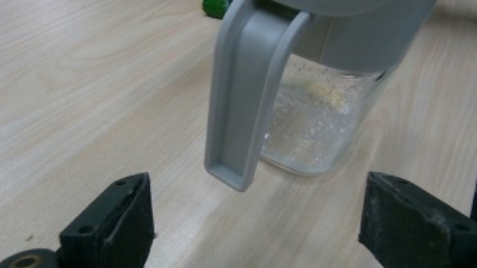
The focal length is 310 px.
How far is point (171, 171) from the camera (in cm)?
16.1
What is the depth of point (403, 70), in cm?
24.2
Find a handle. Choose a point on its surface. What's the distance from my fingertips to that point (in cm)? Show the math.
Where the fingertips would meet: at (260, 188), depth ≈ 11.4 cm
Handle: at (264, 25), depth ≈ 9.0 cm
Forward = object depth − fingertip depth = 9.0 − 11.4 = -2.4 cm
Right of the fingertips ≈ -0.1 cm
Down from the fingertips ≈ -5.0 cm
Distance = √(forward² + right² + down²) = √((-2.4)² + (-0.1)² + (-5.0)²) = 5.5 cm
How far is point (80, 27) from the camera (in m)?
0.234
